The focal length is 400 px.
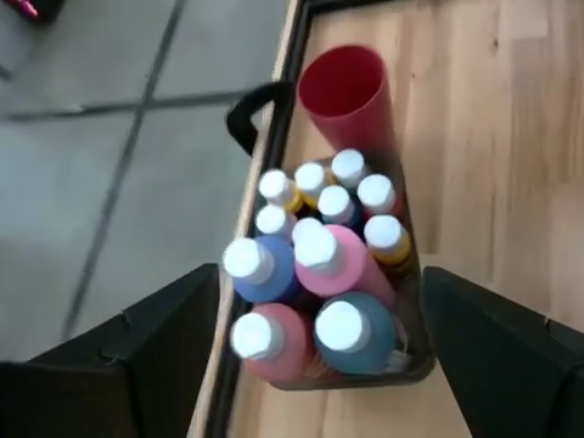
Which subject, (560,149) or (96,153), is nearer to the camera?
(560,149)

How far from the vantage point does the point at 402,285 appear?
342mm

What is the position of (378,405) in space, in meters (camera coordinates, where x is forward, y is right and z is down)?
(0.345, 0.076, 0.165)

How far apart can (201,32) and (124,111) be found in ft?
1.905

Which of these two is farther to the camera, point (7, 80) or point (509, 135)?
point (7, 80)

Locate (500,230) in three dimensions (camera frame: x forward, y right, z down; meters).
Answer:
(0.358, 0.189, 0.011)

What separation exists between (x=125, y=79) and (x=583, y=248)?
2326 mm

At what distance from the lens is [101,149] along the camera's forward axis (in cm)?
203.1

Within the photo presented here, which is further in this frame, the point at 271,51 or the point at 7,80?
the point at 7,80

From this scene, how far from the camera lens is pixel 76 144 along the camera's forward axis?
2.139 m

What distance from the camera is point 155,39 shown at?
7.256 ft

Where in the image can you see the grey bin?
(419, 319)

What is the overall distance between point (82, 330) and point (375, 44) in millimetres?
1654

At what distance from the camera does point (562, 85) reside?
383 millimetres

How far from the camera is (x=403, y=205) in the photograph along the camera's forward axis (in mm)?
331

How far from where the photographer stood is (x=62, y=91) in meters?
2.400

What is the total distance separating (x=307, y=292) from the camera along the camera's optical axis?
0.898ft

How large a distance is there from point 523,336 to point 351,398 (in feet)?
1.057
